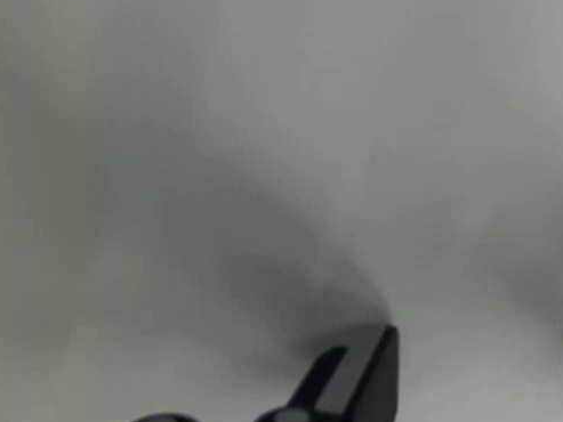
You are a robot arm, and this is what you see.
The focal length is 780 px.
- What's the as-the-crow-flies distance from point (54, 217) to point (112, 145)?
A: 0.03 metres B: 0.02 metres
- B
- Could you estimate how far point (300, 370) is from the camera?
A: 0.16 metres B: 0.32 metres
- A
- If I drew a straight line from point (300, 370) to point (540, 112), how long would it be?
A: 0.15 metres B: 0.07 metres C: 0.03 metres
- B
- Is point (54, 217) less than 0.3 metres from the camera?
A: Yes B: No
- A
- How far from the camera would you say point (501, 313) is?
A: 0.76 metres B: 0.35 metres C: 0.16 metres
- C
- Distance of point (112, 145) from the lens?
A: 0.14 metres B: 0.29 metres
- A
